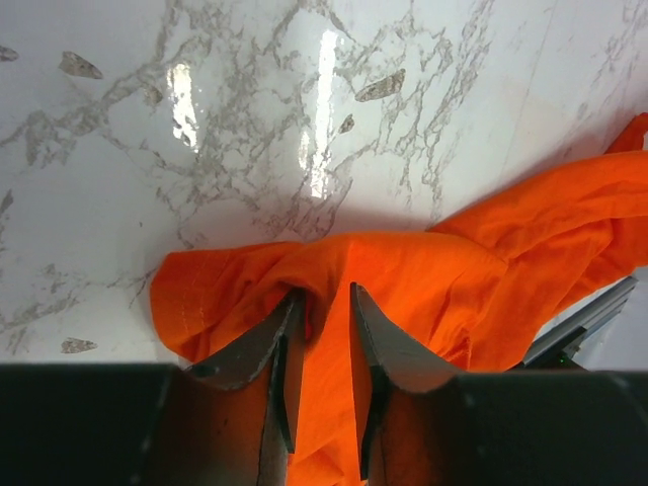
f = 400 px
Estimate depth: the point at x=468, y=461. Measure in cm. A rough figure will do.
4 cm
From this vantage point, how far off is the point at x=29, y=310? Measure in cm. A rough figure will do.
12 cm
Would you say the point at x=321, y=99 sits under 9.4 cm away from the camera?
no
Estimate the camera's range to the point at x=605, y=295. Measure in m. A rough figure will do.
0.64 m
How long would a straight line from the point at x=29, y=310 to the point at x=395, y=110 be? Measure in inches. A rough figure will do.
6 in
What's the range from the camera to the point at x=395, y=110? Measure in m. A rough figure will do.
0.17 m
